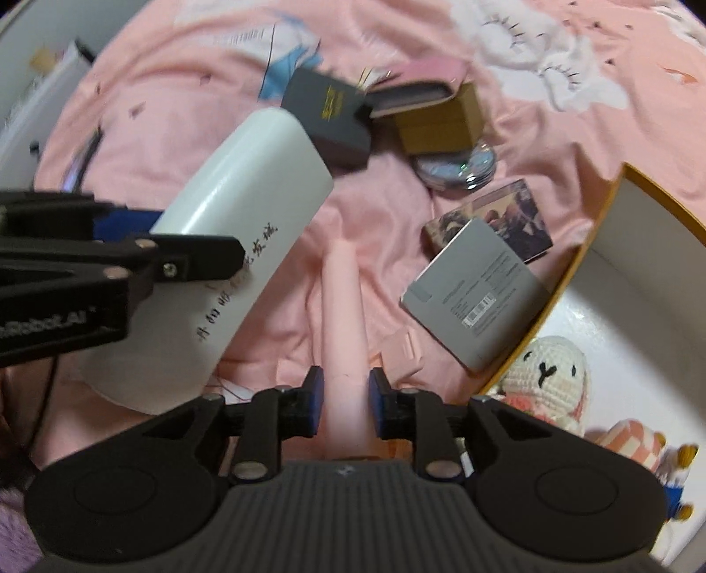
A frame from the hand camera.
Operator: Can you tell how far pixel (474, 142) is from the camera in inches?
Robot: 9 inches
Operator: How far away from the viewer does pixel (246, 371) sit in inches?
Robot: 8 inches
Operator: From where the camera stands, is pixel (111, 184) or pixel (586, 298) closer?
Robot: Pixel (586, 298)
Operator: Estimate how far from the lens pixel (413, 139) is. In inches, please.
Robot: 9 inches
